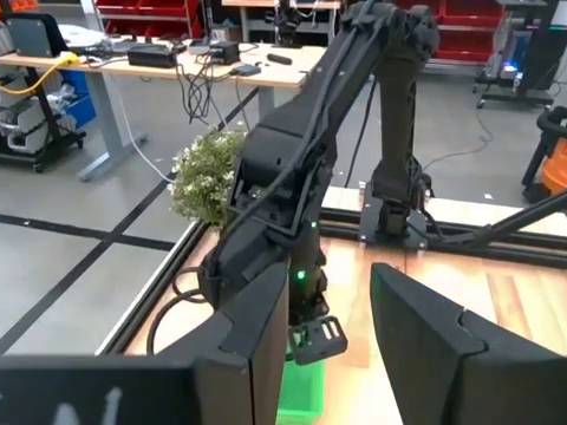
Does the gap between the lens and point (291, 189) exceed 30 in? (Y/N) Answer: N
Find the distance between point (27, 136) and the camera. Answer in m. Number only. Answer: 2.666
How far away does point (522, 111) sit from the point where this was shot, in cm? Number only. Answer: 366.2
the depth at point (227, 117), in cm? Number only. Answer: 333.1
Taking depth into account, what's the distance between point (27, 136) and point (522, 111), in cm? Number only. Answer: 425.3
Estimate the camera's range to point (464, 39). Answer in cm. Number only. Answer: 422.2
